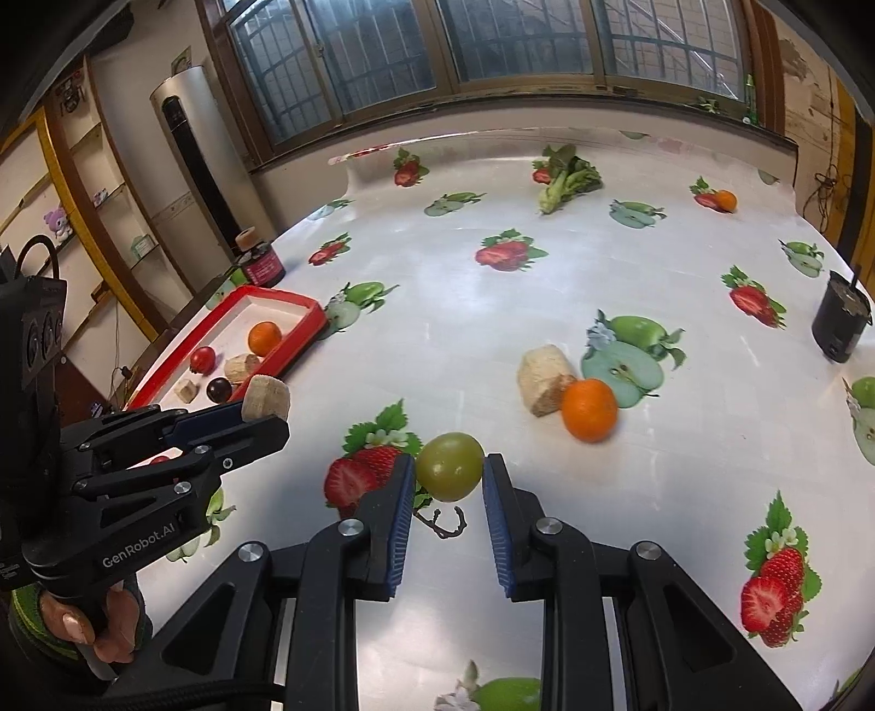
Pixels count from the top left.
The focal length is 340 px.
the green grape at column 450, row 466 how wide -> 0.027 meters
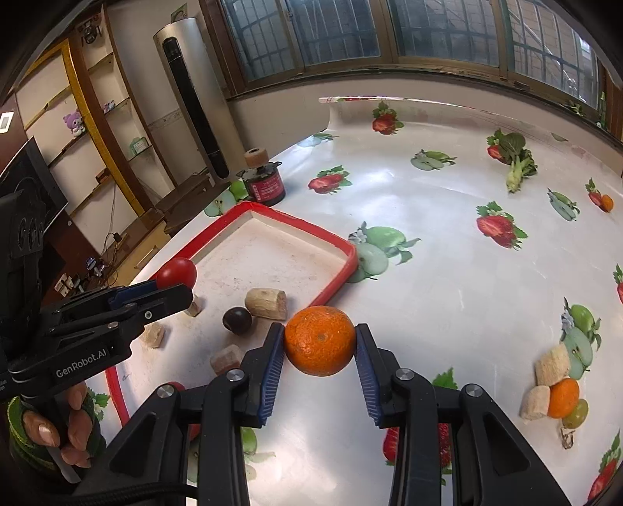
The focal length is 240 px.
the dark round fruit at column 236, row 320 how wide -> 0.028 meters
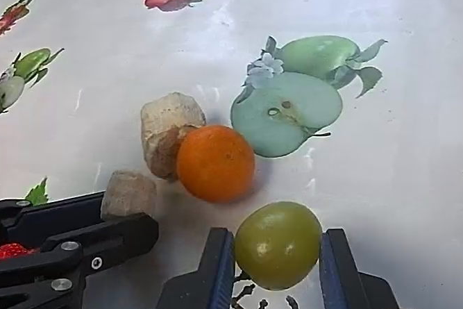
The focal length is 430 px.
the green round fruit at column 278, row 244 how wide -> 0.028 meters
